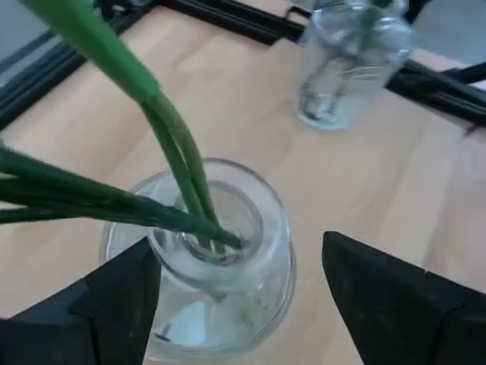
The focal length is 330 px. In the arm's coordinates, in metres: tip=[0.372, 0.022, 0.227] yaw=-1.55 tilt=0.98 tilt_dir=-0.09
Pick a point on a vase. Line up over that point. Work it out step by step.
Vase: pixel (358, 35)
Spot straight below the gripper: (181, 355)
Error right in the image ~ 0.099 m
Error up in the image ~ 0.170 m
Image right, in the arm's axes = (cos(yaw), sin(yaw)) = (cos(-1.55), sin(-1.55)) = (0.021, -1.000)
Image up, in the arm's axes = (-sin(yaw), cos(yaw)) = (1.000, 0.021)
Move = error right * image right + error up * image up = 0.099 * (0.021, -1.000) + 0.170 * (1.000, 0.021) = (0.172, -0.095) m
Target = tip + move = (0.372, 0.022) + (0.172, -0.095) = (0.544, -0.073) m
Distance to move = sqrt(0.172**2 + (-0.095)**2) = 0.196 m
Lined up before the move (within 0.02 m)? 0.196 >= 0.02, so no
